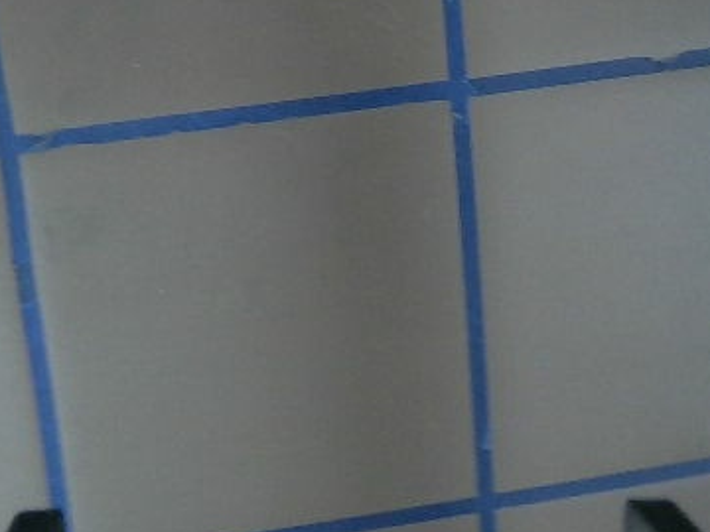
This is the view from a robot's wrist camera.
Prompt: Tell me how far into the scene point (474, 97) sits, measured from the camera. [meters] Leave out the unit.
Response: 0.496

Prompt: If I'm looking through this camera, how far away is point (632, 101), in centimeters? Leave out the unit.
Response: 51.2

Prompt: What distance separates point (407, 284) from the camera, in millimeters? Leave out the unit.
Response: 513

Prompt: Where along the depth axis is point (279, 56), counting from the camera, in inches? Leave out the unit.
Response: 18.6

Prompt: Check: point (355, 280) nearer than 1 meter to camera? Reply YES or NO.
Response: YES

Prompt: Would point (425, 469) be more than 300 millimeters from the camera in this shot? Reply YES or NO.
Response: YES

